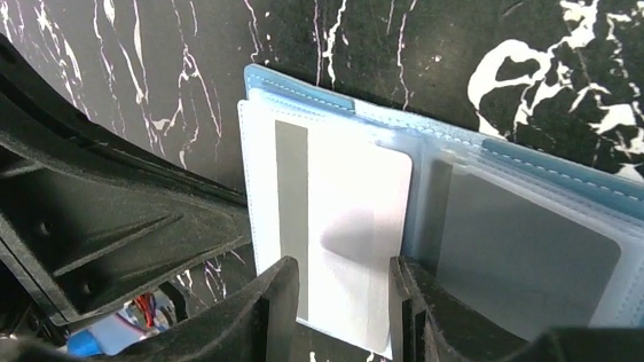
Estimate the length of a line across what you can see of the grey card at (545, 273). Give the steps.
Real size: about 4.4 cm
Edges: (443, 236), (602, 294)
Apparent size = sqrt((602 - 443)^2 + (294 - 236)^2) = 169 px
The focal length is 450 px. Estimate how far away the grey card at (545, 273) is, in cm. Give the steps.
Depth = focal length * real size / apparent size = 450 * 4.4 / 169 = 11.7 cm
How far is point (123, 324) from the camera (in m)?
0.499
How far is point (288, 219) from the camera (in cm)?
16.9
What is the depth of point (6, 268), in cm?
16.3
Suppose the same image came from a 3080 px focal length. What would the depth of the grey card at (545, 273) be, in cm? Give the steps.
Depth = focal length * real size / apparent size = 3080 * 4.4 / 169 = 80.2 cm
